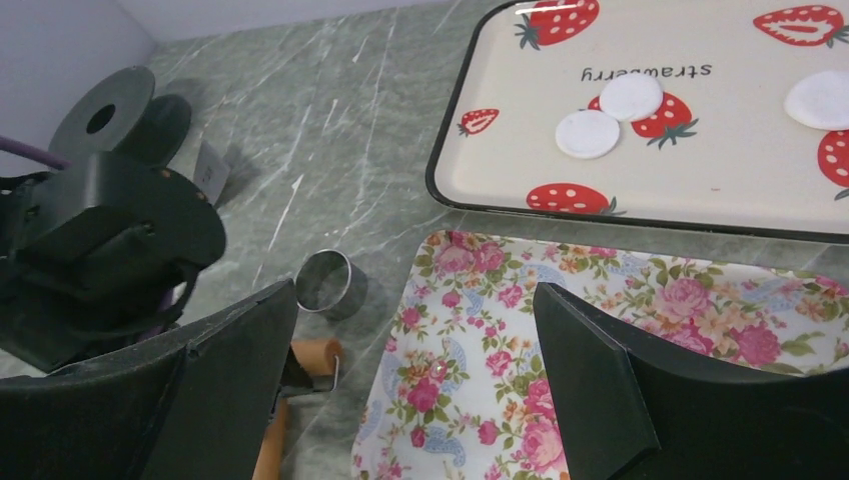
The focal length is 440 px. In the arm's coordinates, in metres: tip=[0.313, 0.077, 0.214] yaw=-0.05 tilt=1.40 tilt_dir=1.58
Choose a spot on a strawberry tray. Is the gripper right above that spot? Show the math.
Strawberry tray: at (717, 167)
Spot straight below the gripper: (527, 392)
Gap right in the picture ≈ 0.165 m
Gap up in the picture ≈ 0.155 m
Picture right, in the arm's axes = (cos(yaw), sin(yaw)) = (cos(-0.05), sin(-0.05)) = (0.999, -0.050)
Picture up, in the arm's axes = (-sin(yaw), cos(yaw)) = (0.050, 0.999)
Move = gap right × picture right + gap up × picture up = 0.165 × (0.999, -0.050) + 0.155 × (0.050, 0.999) = (0.173, 0.147) m
New position = tip + move = (0.313, 0.077) + (0.173, 0.147) = (0.486, 0.224) m
Length of the move = √(0.173² + 0.147²) = 0.227 m
Lined up (within 0.02 m)? 0.227 ≥ 0.02, so no
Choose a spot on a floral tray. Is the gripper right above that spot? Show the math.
Floral tray: at (458, 417)
Spot straight below the gripper: (527, 392)
Gap right in the picture ≈ -0.054 m
Gap up in the picture ≈ -0.014 m
Picture right, in the arm's axes = (cos(yaw), sin(yaw)) = (cos(-0.05), sin(-0.05)) = (0.999, -0.050)
Picture up, in the arm's axes = (-sin(yaw), cos(yaw)) = (0.050, 0.999)
Move = gap right × picture right + gap up × picture up = -0.054 × (0.999, -0.050) + (-0.014) × (0.050, 0.999) = (-0.055, -0.011) m
New position = tip + move = (0.313, 0.077) + (-0.055, -0.011) = (0.258, 0.066) m
Length of the move = √((-0.055)² + (-0.011)²) = 0.056 m
Lined up (within 0.02 m)? 0.056 ≥ 0.02, so no
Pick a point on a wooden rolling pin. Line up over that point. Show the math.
Wooden rolling pin: at (316, 352)
Spot straight below the gripper: (527, 392)
Gap right in the picture ≈ -0.168 m
Gap up in the picture ≈ 0.039 m
Picture right, in the arm's axes = (cos(yaw), sin(yaw)) = (cos(-0.05), sin(-0.05)) = (0.999, -0.050)
Picture up, in the arm's axes = (-sin(yaw), cos(yaw)) = (0.050, 0.999)
Move = gap right × picture right + gap up × picture up = -0.168 × (0.999, -0.050) + 0.039 × (0.050, 0.999) = (-0.166, 0.047) m
New position = tip + move = (0.313, 0.077) + (-0.166, 0.047) = (0.147, 0.124) m
Length of the move = √((-0.166)² + 0.047²) = 0.173 m
Lined up before moving (within 0.02 m)? 0.173 ≥ 0.02, so no
